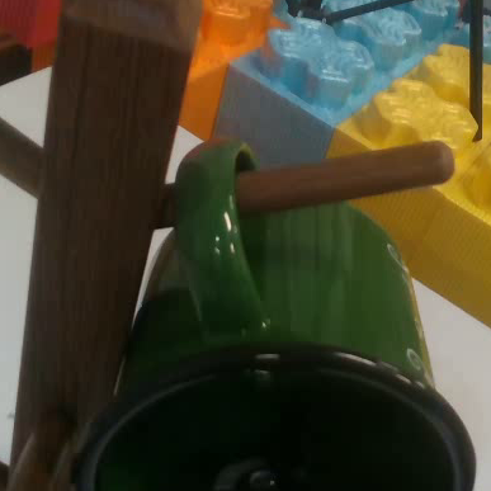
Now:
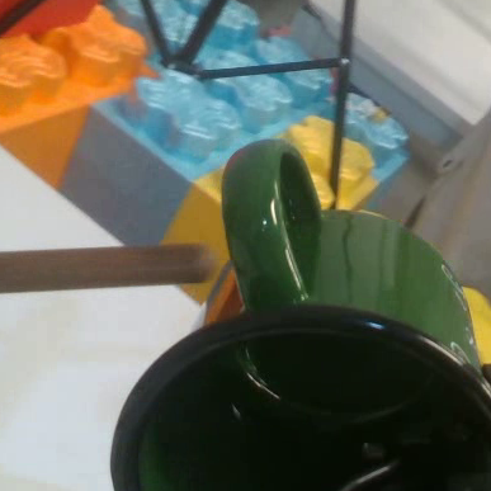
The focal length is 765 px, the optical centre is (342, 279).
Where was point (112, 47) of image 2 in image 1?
[241, 3]
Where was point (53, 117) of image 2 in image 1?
[196, 80]
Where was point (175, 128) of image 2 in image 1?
[312, 76]
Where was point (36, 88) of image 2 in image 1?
hidden
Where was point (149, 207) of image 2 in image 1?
[294, 159]
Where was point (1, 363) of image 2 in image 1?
hidden
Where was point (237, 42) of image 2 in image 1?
out of view
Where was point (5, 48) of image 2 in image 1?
hidden
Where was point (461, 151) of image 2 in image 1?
out of view
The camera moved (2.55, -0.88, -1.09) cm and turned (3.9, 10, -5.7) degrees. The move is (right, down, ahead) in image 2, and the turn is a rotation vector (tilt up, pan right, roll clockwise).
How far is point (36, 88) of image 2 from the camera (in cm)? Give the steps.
In image 1: hidden, so can't triangulate
Depth ~ 85.9 cm
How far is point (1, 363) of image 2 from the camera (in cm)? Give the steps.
In image 1: hidden, so can't triangulate
Depth ~ 46.4 cm
